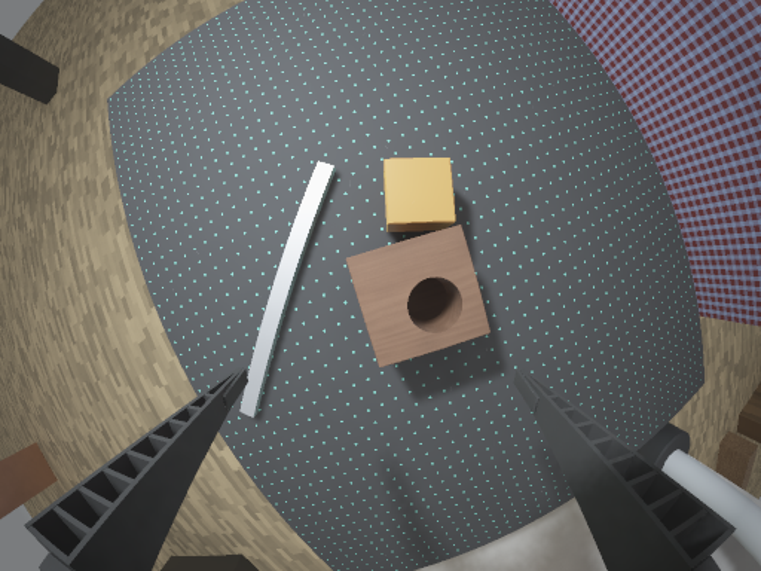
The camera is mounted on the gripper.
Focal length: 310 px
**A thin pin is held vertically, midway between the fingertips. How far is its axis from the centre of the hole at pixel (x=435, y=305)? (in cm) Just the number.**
3.9

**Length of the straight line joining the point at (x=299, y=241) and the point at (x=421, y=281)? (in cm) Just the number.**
10.0

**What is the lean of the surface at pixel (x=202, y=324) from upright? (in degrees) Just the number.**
90

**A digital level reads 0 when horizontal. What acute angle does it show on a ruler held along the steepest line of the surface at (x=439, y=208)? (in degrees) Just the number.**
0

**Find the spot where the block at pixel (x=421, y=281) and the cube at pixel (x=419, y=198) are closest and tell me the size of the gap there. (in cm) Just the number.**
0.4

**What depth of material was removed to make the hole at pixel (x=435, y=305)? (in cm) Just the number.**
4.9

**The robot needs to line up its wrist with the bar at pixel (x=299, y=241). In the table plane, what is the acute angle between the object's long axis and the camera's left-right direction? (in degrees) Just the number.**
70

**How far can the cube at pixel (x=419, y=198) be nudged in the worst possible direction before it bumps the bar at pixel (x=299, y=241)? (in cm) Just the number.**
4.1

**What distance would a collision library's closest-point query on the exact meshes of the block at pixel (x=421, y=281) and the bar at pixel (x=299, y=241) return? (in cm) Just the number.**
4.1

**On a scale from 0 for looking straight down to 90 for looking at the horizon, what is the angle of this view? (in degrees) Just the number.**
3

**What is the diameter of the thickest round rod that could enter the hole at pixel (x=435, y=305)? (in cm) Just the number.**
3.5

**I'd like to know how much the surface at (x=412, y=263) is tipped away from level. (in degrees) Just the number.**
0

